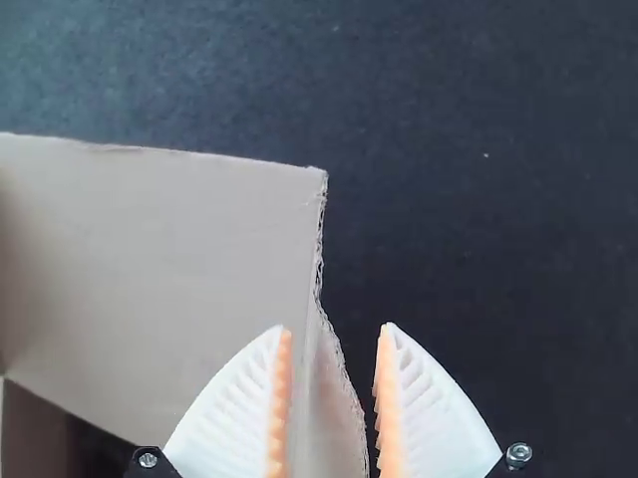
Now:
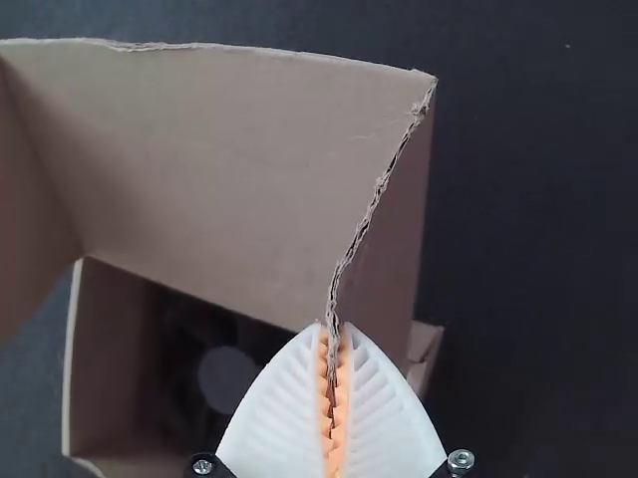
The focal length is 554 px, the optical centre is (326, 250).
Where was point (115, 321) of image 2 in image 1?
[39, 439]
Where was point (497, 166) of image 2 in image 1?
[403, 295]
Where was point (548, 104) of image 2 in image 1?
[459, 224]
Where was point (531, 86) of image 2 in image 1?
[441, 205]
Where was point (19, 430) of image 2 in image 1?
out of view
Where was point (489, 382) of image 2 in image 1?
out of view
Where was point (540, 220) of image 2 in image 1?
[449, 347]
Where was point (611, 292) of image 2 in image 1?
[528, 413]
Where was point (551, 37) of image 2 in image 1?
[465, 149]
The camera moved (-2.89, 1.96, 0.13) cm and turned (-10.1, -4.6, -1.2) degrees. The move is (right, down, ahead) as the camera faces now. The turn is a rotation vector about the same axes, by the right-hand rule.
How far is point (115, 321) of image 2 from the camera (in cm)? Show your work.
In image 1: (39, 439)
Lens distortion: too large to triangulate
Depth ~ 28.9 cm
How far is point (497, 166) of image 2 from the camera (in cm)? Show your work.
In image 1: (403, 295)
Lens distortion: too large to triangulate
Depth ~ 28.0 cm
